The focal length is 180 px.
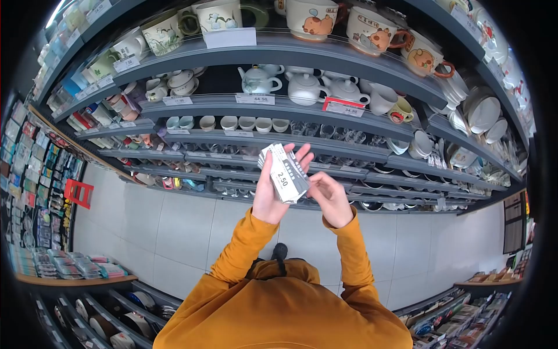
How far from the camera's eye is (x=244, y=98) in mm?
419

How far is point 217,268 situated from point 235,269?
4.5 cm

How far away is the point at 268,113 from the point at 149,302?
5.990 feet

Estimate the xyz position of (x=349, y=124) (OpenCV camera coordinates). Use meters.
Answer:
(0.273, -0.181, 0.541)

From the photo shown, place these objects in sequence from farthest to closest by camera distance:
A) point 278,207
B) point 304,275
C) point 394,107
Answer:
point 304,275
point 394,107
point 278,207

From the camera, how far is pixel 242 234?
0.331m

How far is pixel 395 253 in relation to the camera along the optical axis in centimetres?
136.2

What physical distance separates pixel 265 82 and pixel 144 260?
2036mm

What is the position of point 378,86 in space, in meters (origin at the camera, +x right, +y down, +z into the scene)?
(0.290, -0.243, 0.362)

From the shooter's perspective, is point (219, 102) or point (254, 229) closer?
point (254, 229)

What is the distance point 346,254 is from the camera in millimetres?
349

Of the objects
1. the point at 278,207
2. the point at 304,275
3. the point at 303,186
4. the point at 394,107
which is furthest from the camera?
the point at 304,275

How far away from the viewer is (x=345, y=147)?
0.579 meters

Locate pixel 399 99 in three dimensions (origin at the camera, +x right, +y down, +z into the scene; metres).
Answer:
(0.357, -0.216, 0.353)

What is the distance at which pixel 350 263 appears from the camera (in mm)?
342

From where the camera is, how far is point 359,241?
0.307 m

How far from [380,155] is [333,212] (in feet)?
1.421

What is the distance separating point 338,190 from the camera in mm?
309

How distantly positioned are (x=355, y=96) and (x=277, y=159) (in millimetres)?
288

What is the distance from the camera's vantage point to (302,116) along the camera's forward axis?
558 mm

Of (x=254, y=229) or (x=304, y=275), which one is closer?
(x=254, y=229)

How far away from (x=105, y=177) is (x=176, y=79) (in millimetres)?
2590

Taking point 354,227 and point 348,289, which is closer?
point 354,227
